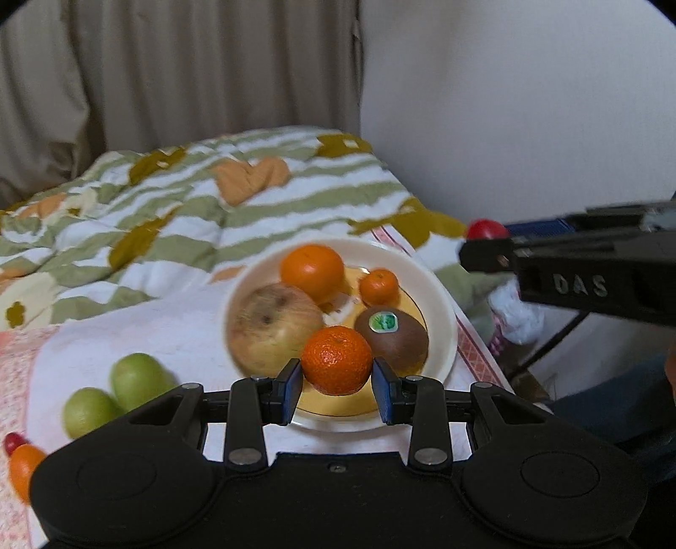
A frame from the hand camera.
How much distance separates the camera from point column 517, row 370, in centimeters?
57.0 cm.
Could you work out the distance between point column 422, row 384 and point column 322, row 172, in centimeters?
83.1 cm.
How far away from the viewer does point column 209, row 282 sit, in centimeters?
55.8 cm.
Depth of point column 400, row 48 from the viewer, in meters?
0.792 m.
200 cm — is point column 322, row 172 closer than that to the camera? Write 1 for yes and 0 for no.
1
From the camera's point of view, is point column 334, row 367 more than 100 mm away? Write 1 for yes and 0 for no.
1
